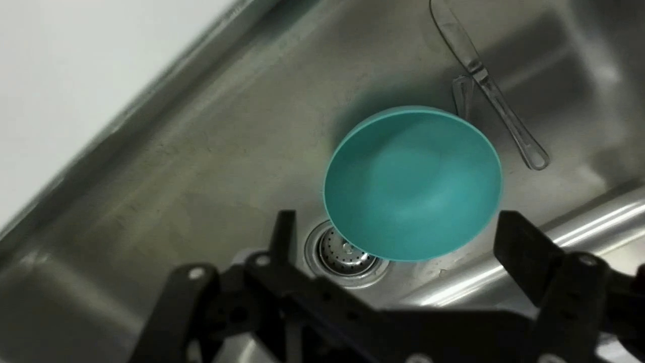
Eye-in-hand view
<question>Report the point-to-point distance between the knife at 504,109 and the surface at 217,22. Write numbers in words.</question>
<answer>twenty-nine centimetres</answer>
<question>Report the point-to-point distance between the surface at 79,55 and the surface at 124,267. Write numbers in words.</question>
<answer>thirty-five centimetres</answer>
<question>Report the point-to-point distance between the surface at 384,18 and the surface at 352,53. Write numbers in words.</question>
<answer>four centimetres</answer>
<question>Report the point-to-point distance between the surface at 575,266 and the surface at 289,93. Write numbers in words.</question>
<answer>thirty-two centimetres</answer>
